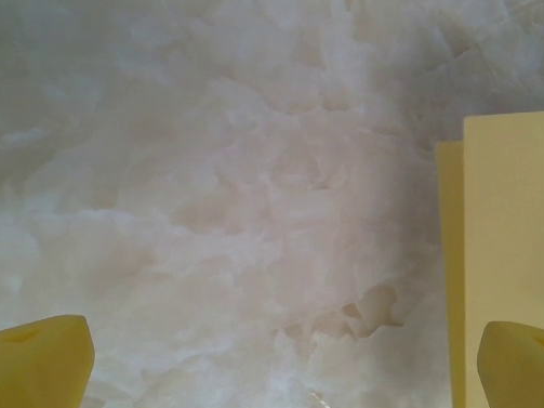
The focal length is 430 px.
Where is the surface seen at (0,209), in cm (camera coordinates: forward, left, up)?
(16.0, 10.1, -0.2)

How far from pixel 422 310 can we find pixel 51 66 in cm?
23.5

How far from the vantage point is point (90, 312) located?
0.569 ft

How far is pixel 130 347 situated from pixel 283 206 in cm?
9.5

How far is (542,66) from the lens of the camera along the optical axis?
0.34 metres

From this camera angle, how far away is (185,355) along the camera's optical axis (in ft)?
0.63

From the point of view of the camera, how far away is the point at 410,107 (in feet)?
0.87

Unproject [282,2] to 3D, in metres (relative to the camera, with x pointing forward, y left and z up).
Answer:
(0.224, -0.006, 0.108)

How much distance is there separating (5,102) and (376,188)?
0.613 ft

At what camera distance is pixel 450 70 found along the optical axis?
0.28 metres

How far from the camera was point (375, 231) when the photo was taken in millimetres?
246

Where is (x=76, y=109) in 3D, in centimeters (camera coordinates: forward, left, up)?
(17.4, 8.0, 3.9)

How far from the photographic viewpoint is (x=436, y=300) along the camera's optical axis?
26.7 cm

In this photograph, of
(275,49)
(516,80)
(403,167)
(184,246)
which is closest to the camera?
(184,246)

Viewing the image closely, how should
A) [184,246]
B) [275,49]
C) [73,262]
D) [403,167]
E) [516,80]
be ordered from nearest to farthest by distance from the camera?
[73,262] → [184,246] → [275,49] → [403,167] → [516,80]

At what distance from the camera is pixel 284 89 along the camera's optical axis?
0.22 m

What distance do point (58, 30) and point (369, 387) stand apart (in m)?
0.23

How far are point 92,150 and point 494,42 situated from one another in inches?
11.65

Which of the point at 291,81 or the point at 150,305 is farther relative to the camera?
the point at 291,81

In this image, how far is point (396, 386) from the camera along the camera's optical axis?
247mm

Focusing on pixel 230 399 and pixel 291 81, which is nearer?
pixel 230 399

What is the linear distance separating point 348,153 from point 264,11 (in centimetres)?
8.9

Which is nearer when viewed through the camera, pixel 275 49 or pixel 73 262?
pixel 73 262
